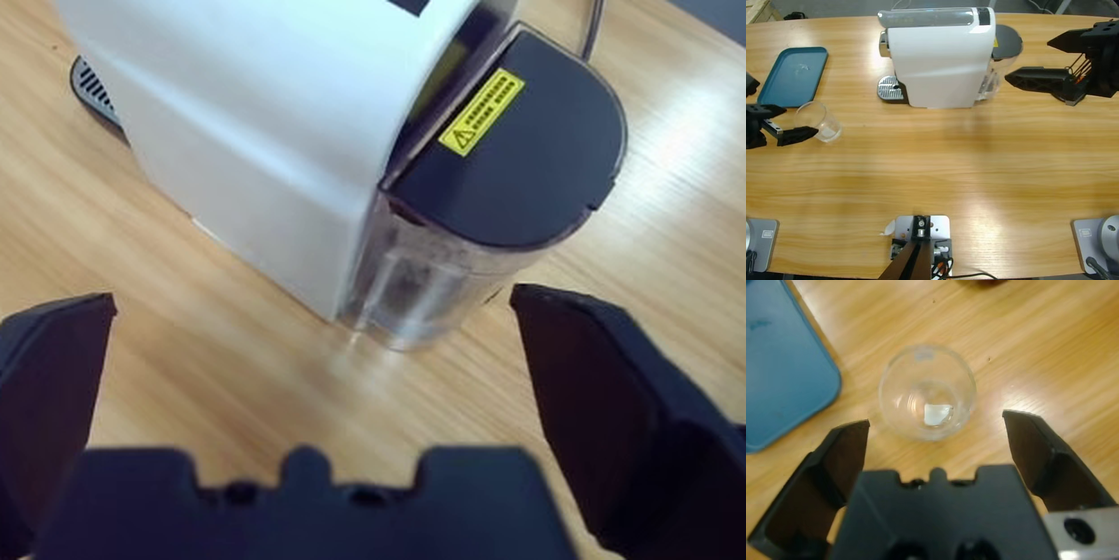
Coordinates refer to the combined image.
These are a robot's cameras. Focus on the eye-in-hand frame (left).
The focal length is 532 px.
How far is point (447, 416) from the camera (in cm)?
34.5
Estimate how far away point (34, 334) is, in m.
0.089
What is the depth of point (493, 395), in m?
0.350
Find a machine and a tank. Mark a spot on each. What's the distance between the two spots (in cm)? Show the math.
Machine: at (253, 66), depth ≈ 19.8 cm
Tank: at (486, 171), depth ≈ 20.4 cm
Gap in the image plane ≈ 9.6 cm
Depth gap = 20.4 - 19.8 = 0.6 cm
Straight-line distance = sqrt(gap in the image plane^2 + depth gap^2) = sqrt(9.6^2 + 0.6^2) = 9.6 cm
